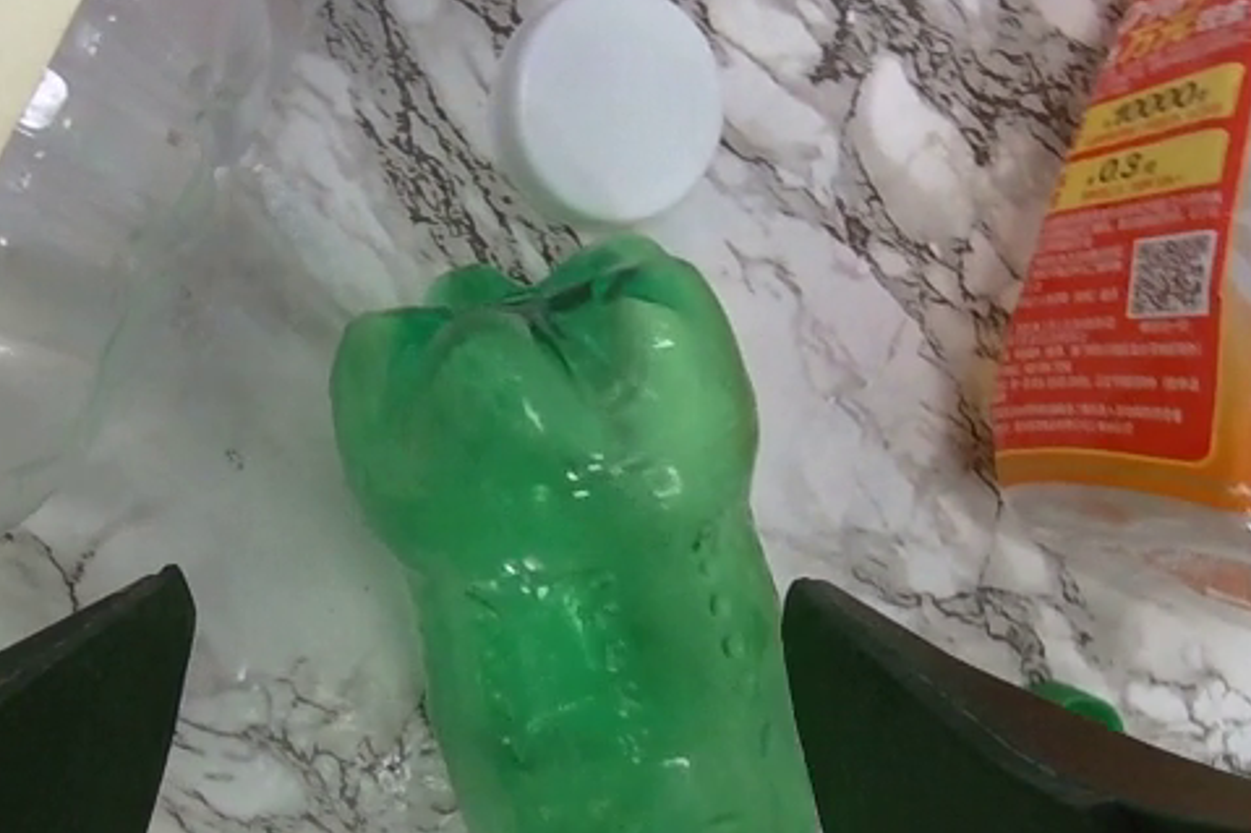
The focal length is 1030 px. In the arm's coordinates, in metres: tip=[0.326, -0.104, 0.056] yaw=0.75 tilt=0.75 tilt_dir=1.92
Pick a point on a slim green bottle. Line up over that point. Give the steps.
Slim green bottle: pixel (578, 669)
Spot straight below the gripper: (484, 601)
Error right in the image ≈ 0.010 m
Error up in the image ≈ -0.007 m
Image right, in the arm's axes = (cos(yaw), sin(yaw)) = (cos(0.75), sin(0.75)) = (0.732, 0.682)
Image up, in the arm's axes = (-sin(yaw), cos(yaw)) = (-0.682, 0.732)
Move = error right * image right + error up * image up = 0.010 * (0.732, 0.682) + (-0.007) * (-0.682, 0.732) = (0.012, 0.002) m
Goal = tip + move = (0.326, -0.104) + (0.012, 0.002) = (0.338, -0.102) m
Distance to move = sqrt(0.012^2 + 0.002^2) = 0.012 m
Lined up already (within 0.02 m)? 0.012 < 0.02, so yes
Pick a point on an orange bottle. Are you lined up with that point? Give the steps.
Orange bottle: pixel (1189, 278)
Spot straight below the gripper: (484, 601)
Error right in the image ≈ 0.120 m
Error up in the image ≈ 0.047 m
Image right, in the arm's axes = (cos(yaw), sin(yaw)) = (cos(0.75), sin(0.75)) = (0.732, 0.682)
Image up, in the arm's axes = (-sin(yaw), cos(yaw)) = (-0.682, 0.732)
Move = error right * image right + error up * image up = 0.120 * (0.732, 0.682) + 0.047 * (-0.682, 0.732) = (0.056, 0.116) m
Goal = tip + move = (0.326, -0.104) + (0.056, 0.116) = (0.382, 0.012) m
Distance to move = sqrt(0.056^2 + 0.116^2) = 0.129 m
Lined up (within 0.02 m)? 0.129 >= 0.02, so no
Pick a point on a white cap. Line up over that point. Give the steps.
White cap: pixel (604, 103)
Spot straight below the gripper: (484, 601)
Error right in the image ≈ 0.031 m
Error up in the image ≈ 0.075 m
Image right, in the arm's axes = (cos(yaw), sin(yaw)) = (cos(0.75), sin(0.75)) = (0.732, 0.682)
Image up, in the arm's axes = (-sin(yaw), cos(yaw)) = (-0.682, 0.732)
Move = error right * image right + error up * image up = 0.031 * (0.732, 0.682) + 0.075 * (-0.682, 0.732) = (-0.028, 0.076) m
Goal = tip + move = (0.326, -0.104) + (-0.028, 0.076) = (0.298, -0.028) m
Distance to move = sqrt((-0.028)^2 + 0.076^2) = 0.081 m
Lined up already (within 0.02 m)? 0.081 >= 0.02, so no
